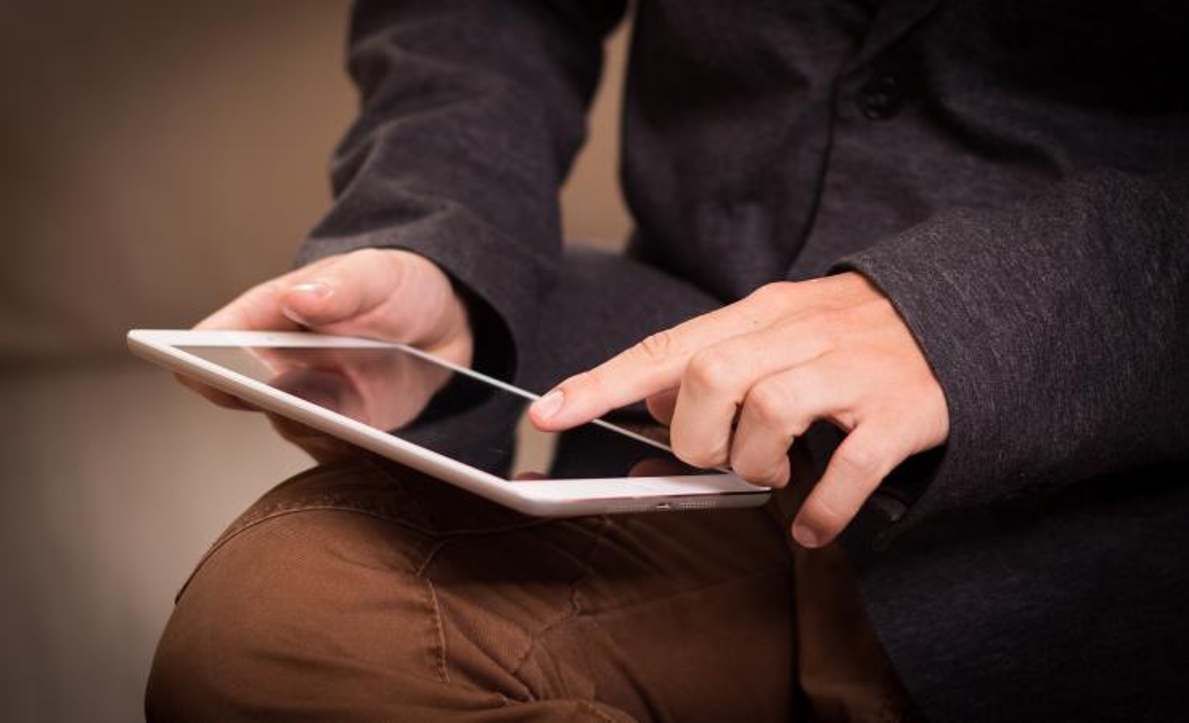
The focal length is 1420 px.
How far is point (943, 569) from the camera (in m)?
0.555
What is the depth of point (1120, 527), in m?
0.555
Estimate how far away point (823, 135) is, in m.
0.641
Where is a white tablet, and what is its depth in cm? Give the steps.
Pixel: (423, 412)
Edge pixels: (134, 330), (760, 503)
Span in the image = √((760 - 134)² + (503 - 330)²) = 649 px
True span ≈ 23.8 cm
Depth = focal length · true span / span in the image = 1420 · 23.8 / 649 = 52.1 cm
